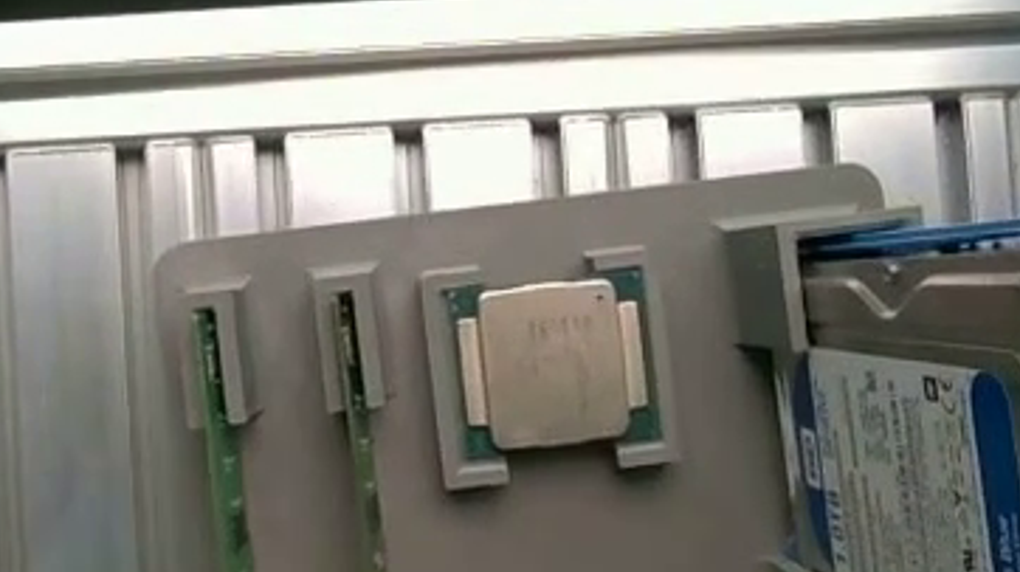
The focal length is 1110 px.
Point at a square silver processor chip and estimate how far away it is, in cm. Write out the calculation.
Pixel: (553, 350)
Endpoints: (547, 286), (562, 443)
Apparent size = √((562 - 547)² + (443 - 286)²) = 158 px
Actual size ≈ 4.2 cm
Depth = focal length · actual size / apparent size = 1110 · 4.2 / 158 = 29.5 cm
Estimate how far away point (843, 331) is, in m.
0.256
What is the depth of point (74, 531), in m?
0.311
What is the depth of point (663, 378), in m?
0.297
